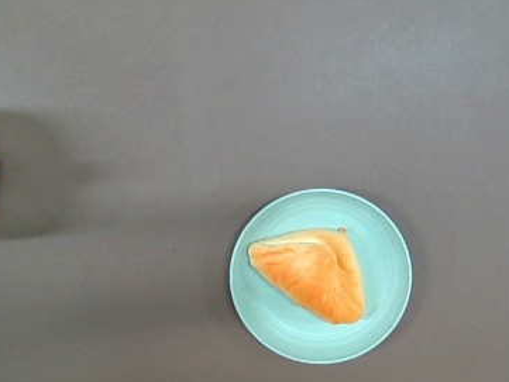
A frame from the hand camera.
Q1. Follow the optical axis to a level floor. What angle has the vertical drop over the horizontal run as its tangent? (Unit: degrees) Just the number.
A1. 81

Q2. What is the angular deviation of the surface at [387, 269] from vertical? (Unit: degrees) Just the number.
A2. 85

